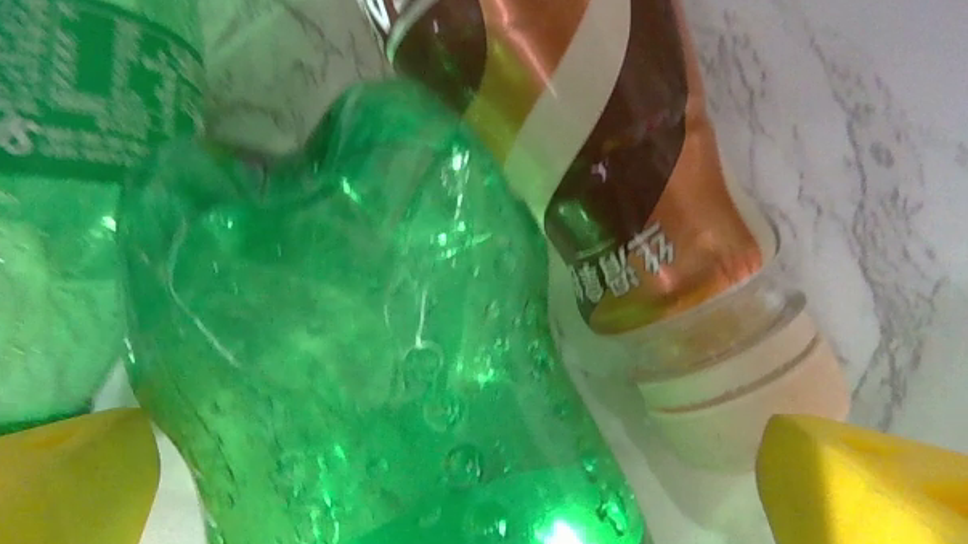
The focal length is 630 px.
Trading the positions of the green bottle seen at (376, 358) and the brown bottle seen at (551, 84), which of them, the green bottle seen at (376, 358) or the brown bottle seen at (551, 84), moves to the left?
the brown bottle
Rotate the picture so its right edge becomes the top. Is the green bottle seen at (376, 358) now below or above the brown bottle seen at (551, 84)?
below
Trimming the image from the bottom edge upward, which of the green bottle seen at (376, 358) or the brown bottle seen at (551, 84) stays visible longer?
the brown bottle
